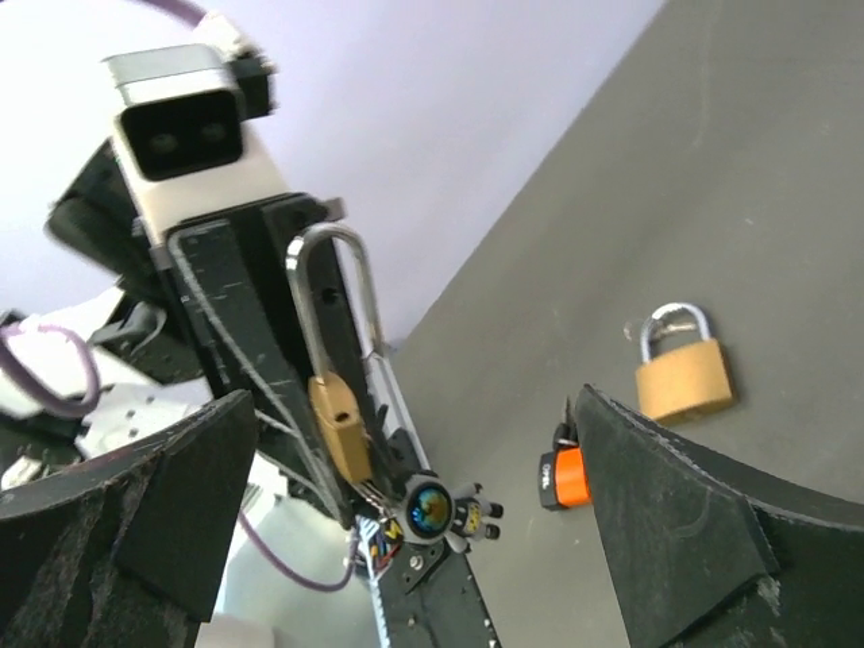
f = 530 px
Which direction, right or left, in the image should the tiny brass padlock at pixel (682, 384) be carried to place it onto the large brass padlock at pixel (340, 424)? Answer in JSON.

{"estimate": "left"}

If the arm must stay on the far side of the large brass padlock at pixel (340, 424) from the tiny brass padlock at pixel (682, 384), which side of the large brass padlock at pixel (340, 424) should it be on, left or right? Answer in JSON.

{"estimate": "left"}

